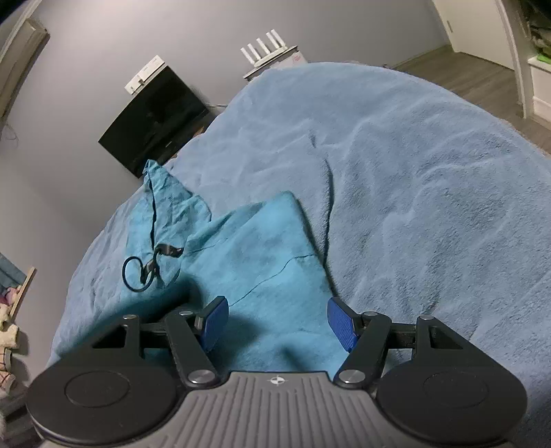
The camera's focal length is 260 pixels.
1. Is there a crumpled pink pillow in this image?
no
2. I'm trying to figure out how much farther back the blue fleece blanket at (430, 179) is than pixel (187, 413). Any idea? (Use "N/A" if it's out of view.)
roughly 205 mm
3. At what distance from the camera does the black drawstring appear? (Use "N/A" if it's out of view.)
roughly 473 mm
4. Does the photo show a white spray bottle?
no
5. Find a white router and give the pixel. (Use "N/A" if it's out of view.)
(269, 57)
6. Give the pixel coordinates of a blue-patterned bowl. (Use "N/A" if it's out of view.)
N/A
